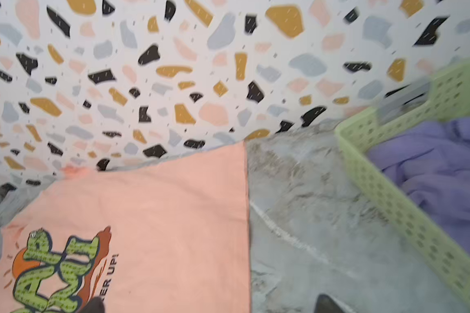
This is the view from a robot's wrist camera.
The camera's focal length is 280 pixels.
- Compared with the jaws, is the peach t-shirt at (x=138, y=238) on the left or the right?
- Left, that's it.
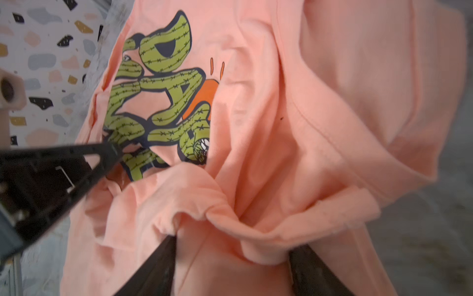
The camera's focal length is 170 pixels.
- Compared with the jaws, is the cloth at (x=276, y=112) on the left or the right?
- Right, that's it.
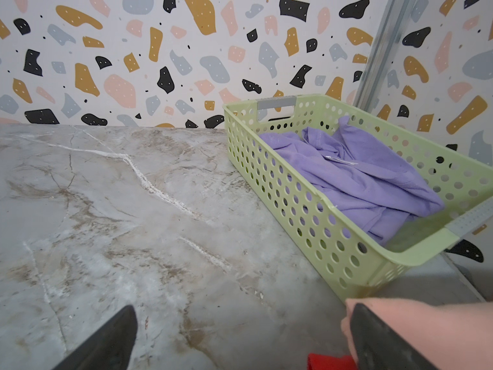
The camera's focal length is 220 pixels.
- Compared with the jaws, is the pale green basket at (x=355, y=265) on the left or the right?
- Right, that's it.
